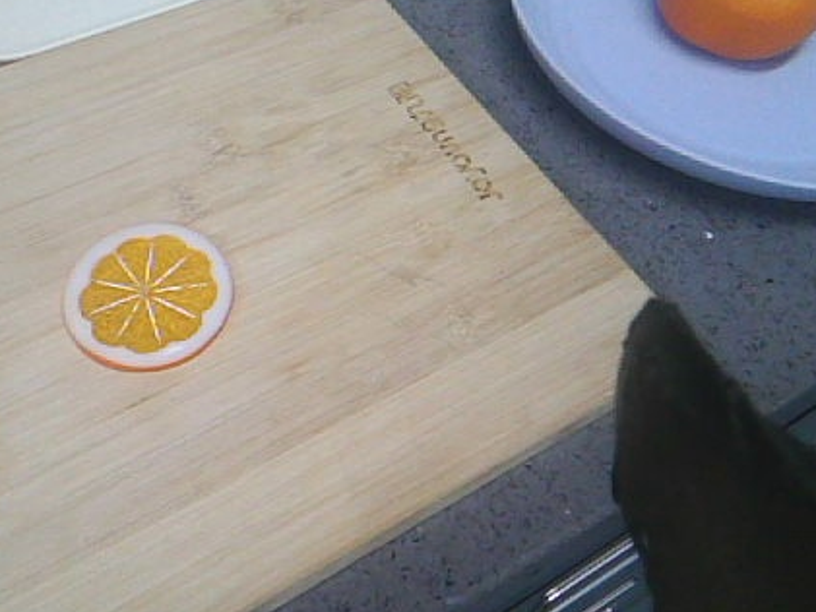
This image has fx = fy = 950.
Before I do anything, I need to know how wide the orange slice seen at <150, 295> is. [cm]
5.6
